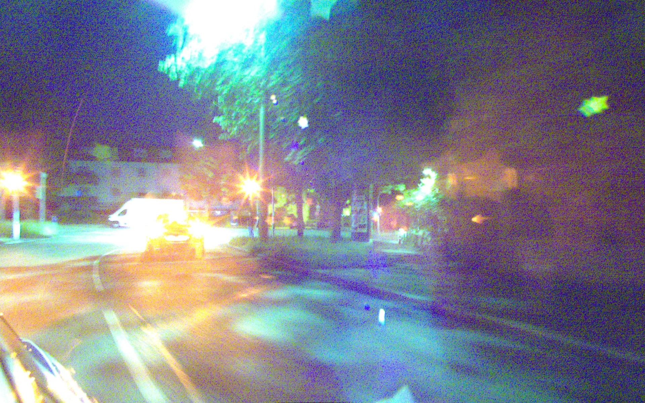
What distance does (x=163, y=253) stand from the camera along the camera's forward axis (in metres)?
9.96

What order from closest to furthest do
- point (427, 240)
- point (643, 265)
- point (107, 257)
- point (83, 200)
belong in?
point (643, 265) < point (107, 257) < point (427, 240) < point (83, 200)

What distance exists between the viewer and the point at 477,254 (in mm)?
11189

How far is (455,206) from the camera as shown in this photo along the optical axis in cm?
1277

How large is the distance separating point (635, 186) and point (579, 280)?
7.59ft

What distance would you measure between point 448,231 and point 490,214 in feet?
10.2

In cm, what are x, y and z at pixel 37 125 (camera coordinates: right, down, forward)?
(-2528, -662, 3027)

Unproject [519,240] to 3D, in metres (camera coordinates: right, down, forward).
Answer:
(5.32, 1.03, 8.85)

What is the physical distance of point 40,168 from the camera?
30.6 meters

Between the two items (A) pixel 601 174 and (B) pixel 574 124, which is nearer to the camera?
(B) pixel 574 124

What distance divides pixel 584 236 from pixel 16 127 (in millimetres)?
39696

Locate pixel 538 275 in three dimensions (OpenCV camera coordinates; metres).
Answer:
(5.28, 1.74, 8.00)

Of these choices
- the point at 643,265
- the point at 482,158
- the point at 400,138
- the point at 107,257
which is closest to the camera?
the point at 643,265

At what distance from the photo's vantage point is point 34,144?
30.3 m

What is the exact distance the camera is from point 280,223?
67279 mm

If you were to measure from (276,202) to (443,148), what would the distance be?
6274cm

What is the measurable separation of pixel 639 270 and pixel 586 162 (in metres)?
2.19

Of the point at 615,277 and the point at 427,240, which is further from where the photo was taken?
the point at 427,240

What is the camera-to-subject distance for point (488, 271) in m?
10.3

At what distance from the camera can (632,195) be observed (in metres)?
6.34

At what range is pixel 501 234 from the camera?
10.3 metres

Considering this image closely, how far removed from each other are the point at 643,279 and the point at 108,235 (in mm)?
34058

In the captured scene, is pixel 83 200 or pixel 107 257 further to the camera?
pixel 83 200
